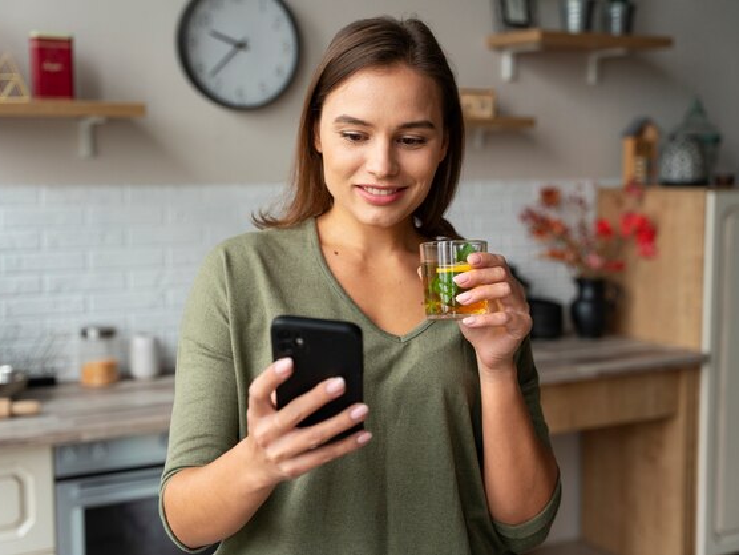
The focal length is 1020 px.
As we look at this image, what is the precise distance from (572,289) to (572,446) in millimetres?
679

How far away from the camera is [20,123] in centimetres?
320

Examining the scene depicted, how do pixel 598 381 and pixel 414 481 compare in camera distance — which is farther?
pixel 598 381

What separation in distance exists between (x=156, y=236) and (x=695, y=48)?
2651 mm

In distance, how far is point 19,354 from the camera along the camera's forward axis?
3.26 metres

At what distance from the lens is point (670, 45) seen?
14.6 ft

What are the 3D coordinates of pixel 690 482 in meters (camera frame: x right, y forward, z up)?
(1.24, 3.96, -0.79)

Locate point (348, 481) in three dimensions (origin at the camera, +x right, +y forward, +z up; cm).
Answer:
(-3, 138, -27)

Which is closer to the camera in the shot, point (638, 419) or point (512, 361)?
point (512, 361)

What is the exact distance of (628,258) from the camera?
13.9ft

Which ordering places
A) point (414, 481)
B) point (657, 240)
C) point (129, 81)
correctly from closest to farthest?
point (414, 481), point (129, 81), point (657, 240)

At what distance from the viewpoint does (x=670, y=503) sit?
3998 mm

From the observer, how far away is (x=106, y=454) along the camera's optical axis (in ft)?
9.32

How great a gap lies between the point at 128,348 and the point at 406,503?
2.21 metres

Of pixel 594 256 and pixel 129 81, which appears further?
pixel 594 256

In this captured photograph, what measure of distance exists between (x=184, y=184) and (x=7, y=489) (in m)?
1.22

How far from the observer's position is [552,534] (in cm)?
440

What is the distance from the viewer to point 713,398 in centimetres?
392

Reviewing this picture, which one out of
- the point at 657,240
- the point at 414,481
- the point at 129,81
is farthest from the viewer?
the point at 657,240

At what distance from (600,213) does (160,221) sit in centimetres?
194

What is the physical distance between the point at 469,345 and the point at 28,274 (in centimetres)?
217

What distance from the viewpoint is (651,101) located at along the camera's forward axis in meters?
4.53

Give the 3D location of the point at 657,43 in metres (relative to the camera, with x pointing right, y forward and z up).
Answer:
(1.18, 4.20, 0.96)
